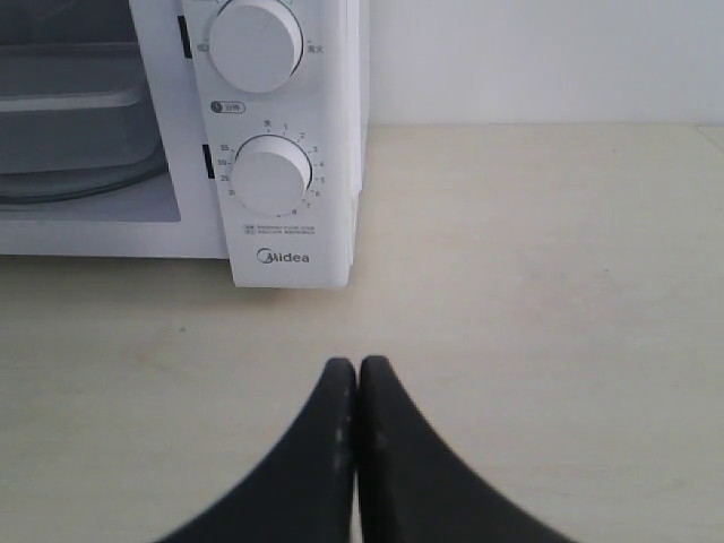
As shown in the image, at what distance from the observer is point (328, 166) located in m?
0.334

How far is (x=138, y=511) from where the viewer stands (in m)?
0.280

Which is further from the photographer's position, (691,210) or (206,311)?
(691,210)

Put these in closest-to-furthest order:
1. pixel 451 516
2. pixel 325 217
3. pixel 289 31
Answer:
pixel 451 516, pixel 289 31, pixel 325 217

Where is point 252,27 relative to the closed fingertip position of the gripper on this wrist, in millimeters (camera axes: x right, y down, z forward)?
(-52, -140, 155)

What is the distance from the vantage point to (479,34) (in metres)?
0.603

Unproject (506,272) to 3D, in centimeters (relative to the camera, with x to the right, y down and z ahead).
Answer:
(11.4, 1.9, 43.5)

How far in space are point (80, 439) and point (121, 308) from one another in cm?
11.2

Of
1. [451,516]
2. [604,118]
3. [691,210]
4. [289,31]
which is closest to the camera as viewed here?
[451,516]

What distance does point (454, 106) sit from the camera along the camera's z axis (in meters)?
0.655

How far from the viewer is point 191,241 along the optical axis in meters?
0.415

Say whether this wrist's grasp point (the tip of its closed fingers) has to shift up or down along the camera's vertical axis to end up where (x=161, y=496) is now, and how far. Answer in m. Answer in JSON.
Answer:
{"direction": "down", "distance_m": 0.094}

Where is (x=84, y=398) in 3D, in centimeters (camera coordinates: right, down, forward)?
(-16.6, 9.1, 33.9)

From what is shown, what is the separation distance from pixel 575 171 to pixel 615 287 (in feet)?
0.615

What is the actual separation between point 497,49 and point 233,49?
0.410 metres

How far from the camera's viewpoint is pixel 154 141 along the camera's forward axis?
46.7cm

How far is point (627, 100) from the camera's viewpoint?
0.640 meters

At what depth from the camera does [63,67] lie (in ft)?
1.573

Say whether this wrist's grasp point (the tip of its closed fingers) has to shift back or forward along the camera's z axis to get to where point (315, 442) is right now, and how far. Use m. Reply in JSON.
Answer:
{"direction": "back", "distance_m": 0.038}

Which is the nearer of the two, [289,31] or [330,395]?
[330,395]

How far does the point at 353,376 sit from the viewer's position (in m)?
0.106

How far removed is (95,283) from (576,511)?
35.9 cm

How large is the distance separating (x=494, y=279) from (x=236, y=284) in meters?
0.193

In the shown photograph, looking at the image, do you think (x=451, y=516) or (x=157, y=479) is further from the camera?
(x=157, y=479)

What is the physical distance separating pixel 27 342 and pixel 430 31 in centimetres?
47.8

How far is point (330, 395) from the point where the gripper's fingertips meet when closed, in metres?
0.025

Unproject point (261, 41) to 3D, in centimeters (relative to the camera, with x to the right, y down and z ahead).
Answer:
(-4.9, -10.3, 27.8)
